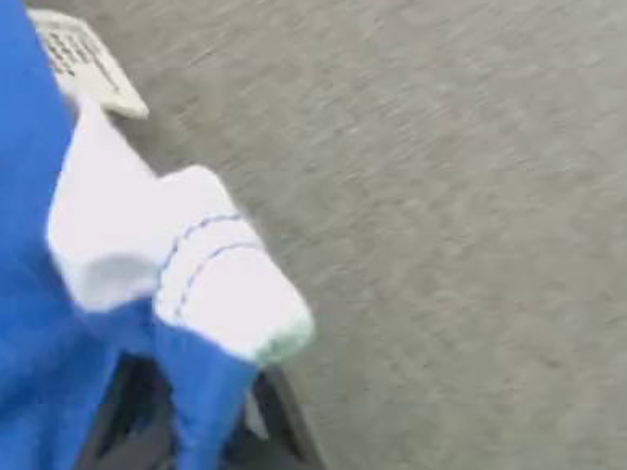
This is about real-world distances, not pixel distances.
range the point at 576,163 to the point at 417,318: 0.059 m
farther-by the point at 526,60 vs the point at 383,278: 0.031 m
the point at 417,318 camera depth: 0.176 m
